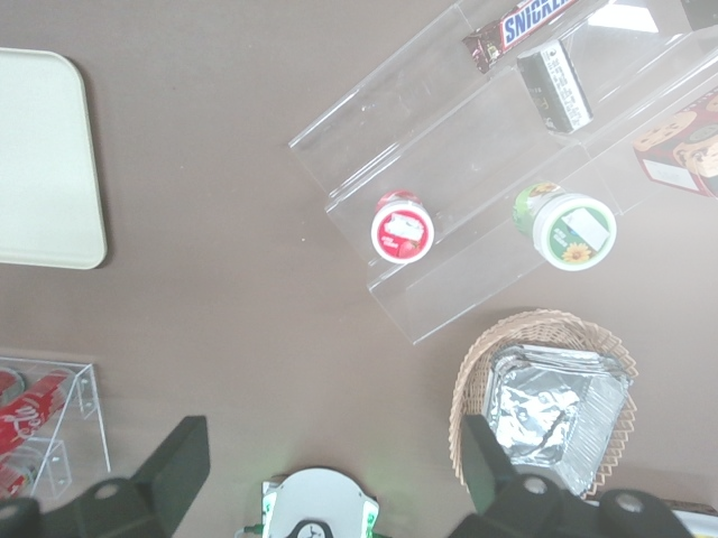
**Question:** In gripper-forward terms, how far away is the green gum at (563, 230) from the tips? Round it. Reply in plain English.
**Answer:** Approx. 0.17 metres.

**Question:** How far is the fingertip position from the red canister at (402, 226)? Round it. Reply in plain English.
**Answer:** Around 0.25 metres, I'd say.

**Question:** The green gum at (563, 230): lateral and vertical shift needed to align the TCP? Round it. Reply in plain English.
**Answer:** You'd go 0.15 metres right and 0.06 metres up.

